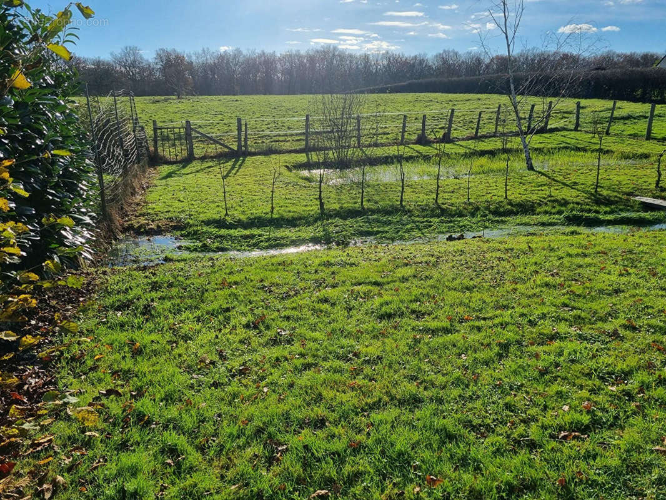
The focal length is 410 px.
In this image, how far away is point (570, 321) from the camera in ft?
20.4

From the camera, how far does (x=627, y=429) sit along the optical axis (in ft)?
13.4

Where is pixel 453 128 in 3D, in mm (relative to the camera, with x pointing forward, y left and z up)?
(28766, -8457, 8500)

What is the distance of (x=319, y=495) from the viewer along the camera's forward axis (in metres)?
3.60

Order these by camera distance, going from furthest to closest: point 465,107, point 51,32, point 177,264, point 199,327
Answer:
point 465,107 → point 177,264 → point 199,327 → point 51,32

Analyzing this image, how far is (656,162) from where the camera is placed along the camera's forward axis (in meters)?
19.4

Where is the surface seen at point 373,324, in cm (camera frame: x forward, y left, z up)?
(647, -64, -116)

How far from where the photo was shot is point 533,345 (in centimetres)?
567

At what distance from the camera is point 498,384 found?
488cm

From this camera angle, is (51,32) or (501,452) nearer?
(51,32)

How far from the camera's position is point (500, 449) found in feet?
13.1

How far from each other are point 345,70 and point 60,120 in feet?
191

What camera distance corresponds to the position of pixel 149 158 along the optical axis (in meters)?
21.9

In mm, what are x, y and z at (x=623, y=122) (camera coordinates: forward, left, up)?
(30266, -21405, 9403)

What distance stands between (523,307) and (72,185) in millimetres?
8472

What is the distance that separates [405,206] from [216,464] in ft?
37.9

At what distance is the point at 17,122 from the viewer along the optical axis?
4684 mm

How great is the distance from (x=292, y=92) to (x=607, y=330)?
7260 cm

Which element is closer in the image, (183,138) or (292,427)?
(292,427)

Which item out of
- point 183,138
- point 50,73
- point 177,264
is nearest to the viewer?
point 50,73

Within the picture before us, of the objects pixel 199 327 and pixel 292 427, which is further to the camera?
pixel 199 327

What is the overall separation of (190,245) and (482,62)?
211ft

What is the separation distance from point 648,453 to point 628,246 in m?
7.24
